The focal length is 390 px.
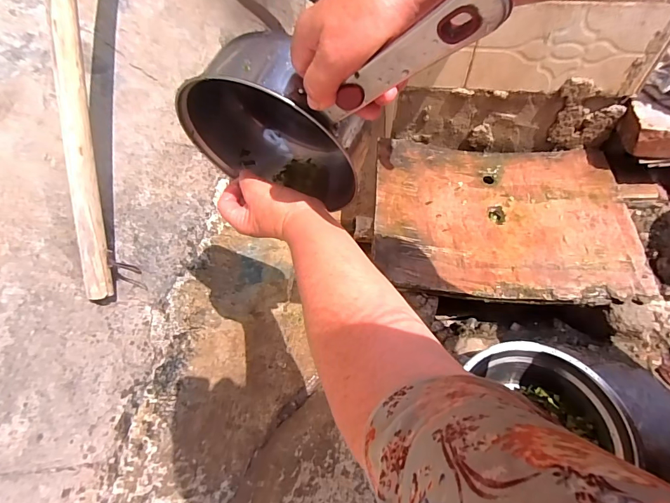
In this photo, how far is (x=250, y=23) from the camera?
105.6 cm

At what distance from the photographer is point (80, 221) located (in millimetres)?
529

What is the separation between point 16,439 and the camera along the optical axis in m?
0.46

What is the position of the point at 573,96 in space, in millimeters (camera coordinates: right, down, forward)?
(391, -253, 627)

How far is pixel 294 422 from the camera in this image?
1.828 ft

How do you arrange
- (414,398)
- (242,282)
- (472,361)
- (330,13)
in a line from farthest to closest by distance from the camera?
(242,282) > (472,361) > (330,13) > (414,398)

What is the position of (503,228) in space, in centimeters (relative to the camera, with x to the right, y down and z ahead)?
(28.3, -3.9, 64.4)

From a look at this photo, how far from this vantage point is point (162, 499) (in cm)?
48.6

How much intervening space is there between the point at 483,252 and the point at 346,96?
0.44 metres

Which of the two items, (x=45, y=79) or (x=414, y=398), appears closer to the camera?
(x=414, y=398)

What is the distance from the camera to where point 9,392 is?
1.577ft

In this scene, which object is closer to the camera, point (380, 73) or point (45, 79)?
point (380, 73)

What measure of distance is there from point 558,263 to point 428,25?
1.731 feet

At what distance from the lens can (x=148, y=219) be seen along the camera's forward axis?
0.70 m

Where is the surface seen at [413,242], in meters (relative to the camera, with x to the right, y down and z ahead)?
(0.125, -0.014, 0.607)

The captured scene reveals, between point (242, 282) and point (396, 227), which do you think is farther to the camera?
point (242, 282)

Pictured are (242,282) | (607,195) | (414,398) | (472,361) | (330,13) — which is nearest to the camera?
(414,398)

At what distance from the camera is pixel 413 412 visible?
174 mm

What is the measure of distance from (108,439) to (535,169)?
801 millimetres

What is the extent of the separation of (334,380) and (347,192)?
221 millimetres

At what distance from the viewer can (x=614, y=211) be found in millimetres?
624

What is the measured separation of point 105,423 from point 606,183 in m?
0.87

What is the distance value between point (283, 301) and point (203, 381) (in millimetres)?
200
